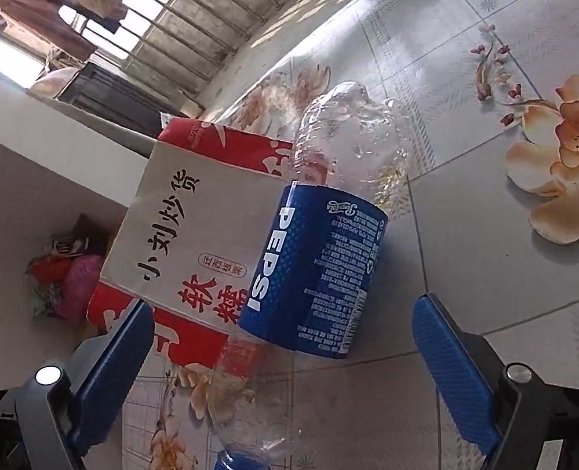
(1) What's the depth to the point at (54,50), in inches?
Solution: 71.8 inches
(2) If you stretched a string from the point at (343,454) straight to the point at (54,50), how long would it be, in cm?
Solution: 270.9 centimetres
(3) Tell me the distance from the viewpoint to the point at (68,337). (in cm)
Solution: 139.3 centimetres
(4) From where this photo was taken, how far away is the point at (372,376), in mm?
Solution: 179 millimetres
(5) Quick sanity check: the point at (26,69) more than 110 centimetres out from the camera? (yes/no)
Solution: yes
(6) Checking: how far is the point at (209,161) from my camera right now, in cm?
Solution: 24.5 centimetres
